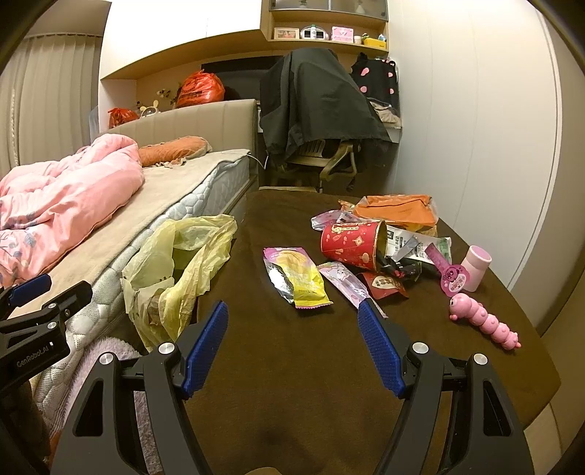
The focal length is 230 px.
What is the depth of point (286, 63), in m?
0.904
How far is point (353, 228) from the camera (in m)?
0.293
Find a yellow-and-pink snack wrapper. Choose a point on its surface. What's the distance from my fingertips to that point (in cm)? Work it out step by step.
Where the fingertips would meet: at (295, 308), depth ~ 12.9 cm
Yellow-and-pink snack wrapper: at (296, 276), depth ~ 26.5 cm
Ahead = object depth - fingertip depth = 26.5 - 12.9 = 13.6 cm
Right of the fingertips ~ 0.3 cm
Down from the fingertips ~ -0.1 cm
Straight-line distance = sqrt(ahead**2 + right**2 + down**2) = sqrt(13.6**2 + 0.3**2 + (-0.1)**2) = 13.6 cm
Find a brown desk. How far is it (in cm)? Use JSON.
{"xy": [311, 365], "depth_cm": 19.3}
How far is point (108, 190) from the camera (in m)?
0.422
